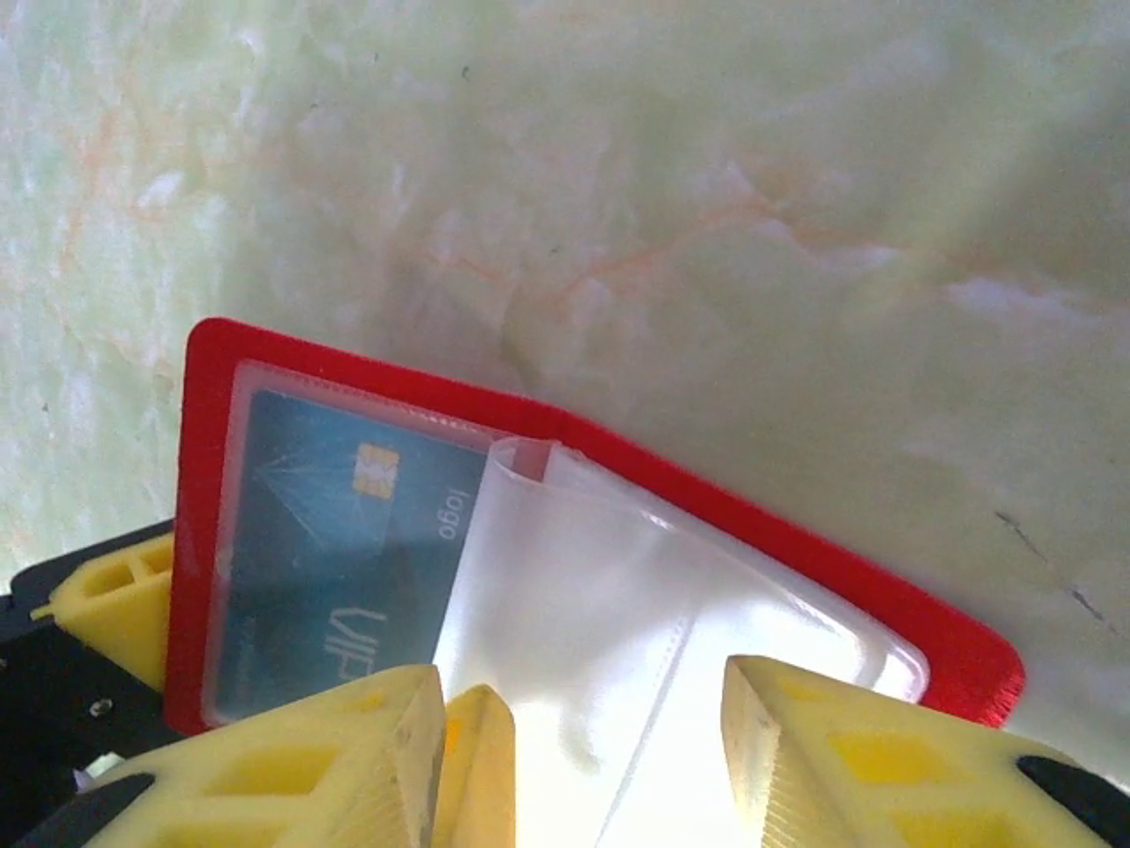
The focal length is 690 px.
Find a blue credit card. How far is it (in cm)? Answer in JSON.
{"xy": [355, 507], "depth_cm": 14.1}
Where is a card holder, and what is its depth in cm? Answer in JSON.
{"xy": [602, 605], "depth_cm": 12.8}
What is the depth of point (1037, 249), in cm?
9.1
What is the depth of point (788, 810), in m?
0.067
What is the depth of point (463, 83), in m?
0.142
